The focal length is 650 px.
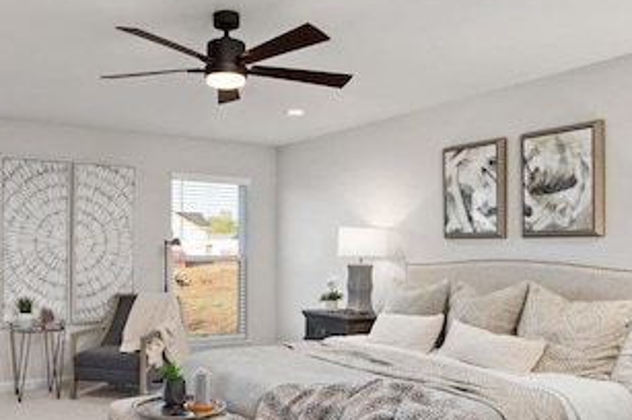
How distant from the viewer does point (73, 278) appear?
592 cm

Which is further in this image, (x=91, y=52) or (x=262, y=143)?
(x=262, y=143)

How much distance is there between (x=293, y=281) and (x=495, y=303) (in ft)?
9.89

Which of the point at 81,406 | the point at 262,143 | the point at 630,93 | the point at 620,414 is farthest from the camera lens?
the point at 262,143

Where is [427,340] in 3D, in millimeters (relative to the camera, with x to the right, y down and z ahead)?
(756, 919, 4590)

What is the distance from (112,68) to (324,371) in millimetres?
2356

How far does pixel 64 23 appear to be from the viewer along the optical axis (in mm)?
3320

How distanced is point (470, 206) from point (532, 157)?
62 centimetres

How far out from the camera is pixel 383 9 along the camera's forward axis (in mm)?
3303

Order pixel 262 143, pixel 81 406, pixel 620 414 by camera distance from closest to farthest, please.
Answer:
pixel 620 414
pixel 81 406
pixel 262 143

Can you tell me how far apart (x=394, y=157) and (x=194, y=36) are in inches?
107

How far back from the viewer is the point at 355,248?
5584 mm

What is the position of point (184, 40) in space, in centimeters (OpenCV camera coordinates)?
(-75, -94, 361)

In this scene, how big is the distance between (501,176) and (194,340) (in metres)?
3.66

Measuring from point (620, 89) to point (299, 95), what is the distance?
214 cm

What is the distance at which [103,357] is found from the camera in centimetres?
535

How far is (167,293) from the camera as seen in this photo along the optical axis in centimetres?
634

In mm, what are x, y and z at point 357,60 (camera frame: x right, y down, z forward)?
(236, -921, 4145)

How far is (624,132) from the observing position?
423 cm

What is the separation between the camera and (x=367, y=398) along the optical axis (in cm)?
292

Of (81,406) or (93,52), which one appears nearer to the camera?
(93,52)

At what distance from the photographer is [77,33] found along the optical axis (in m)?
3.48

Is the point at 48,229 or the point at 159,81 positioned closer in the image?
the point at 159,81
